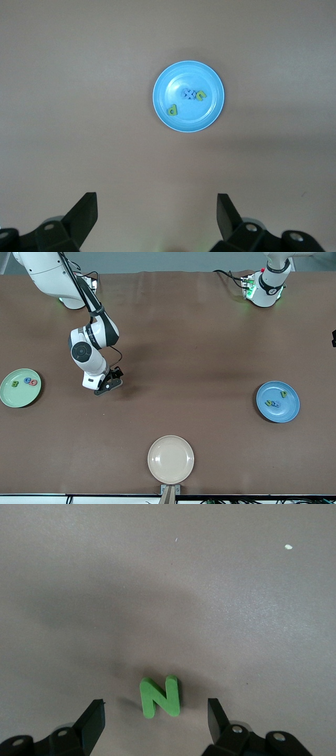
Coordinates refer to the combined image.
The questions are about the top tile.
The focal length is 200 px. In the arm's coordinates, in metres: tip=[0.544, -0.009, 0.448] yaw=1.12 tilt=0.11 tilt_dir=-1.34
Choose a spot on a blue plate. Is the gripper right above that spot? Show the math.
Blue plate: at (181, 118)
Where the gripper would land: (179, 125)
Gap right in the picture ≈ 0.008 m
Gap up in the picture ≈ 0.018 m
Picture right, in the arm's axes = (cos(yaw), sin(yaw)) = (cos(1.12), sin(1.12)) = (0.436, 0.900)
Picture up, in the arm's axes = (-sin(yaw), cos(yaw)) = (-0.900, 0.436)
Move = gap right × picture right + gap up × picture up = 0.008 × (0.436, 0.900) + 0.018 × (-0.900, 0.436) = (-0.013, 0.015) m
Target = tip + move = (0.544, -0.009) + (-0.013, 0.015) = (0.531, 0.006) m
Length of the move = √((-0.013)² + 0.015²) = 0.01985 m
Lined up (within 0.02 m)? 0.01985 < 0.02, so yes
